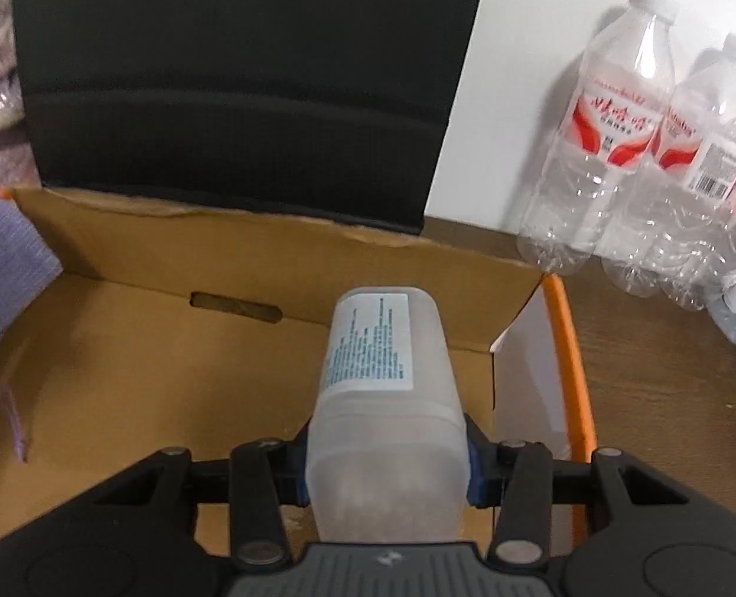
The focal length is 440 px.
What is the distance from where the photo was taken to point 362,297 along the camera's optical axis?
0.476 ft

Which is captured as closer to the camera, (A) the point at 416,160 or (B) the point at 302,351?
(A) the point at 416,160

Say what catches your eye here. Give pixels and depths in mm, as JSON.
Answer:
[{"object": "frosted white plastic bottle", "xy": [383, 384], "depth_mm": 106}, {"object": "black paper bag", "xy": [250, 58], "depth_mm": 168}]

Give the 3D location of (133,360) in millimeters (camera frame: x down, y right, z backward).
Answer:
(33, -132, -219)

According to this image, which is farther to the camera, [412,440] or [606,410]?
[606,410]

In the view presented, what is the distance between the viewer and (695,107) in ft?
0.70

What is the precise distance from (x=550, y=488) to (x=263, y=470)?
57 mm

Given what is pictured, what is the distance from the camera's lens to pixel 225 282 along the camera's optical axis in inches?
9.34

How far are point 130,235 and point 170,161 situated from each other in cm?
4.7

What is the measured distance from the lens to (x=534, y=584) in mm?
45

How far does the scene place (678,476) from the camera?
0.671 ft

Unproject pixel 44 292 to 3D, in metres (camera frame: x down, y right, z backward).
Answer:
(-0.007, -0.221, -0.239)

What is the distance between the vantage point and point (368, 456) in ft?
0.29

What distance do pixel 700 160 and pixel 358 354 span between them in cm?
26.8

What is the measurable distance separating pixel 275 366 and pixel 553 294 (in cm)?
14.6

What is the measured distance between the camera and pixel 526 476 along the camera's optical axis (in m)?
0.08

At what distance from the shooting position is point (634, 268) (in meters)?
0.33

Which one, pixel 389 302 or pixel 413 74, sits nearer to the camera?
pixel 389 302
